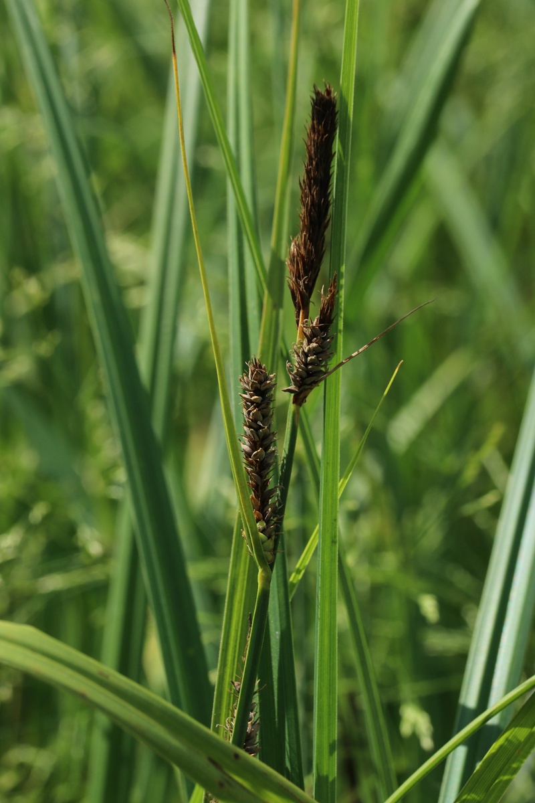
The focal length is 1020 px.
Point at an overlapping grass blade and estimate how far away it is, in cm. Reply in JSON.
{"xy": [341, 488], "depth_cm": 19.7}
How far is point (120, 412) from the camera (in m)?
0.244
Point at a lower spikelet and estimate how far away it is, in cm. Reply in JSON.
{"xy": [261, 450], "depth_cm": 17.4}
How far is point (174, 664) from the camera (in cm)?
23.3
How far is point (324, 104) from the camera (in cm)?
17.7
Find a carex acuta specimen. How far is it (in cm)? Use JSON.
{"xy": [313, 250], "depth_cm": 17.6}
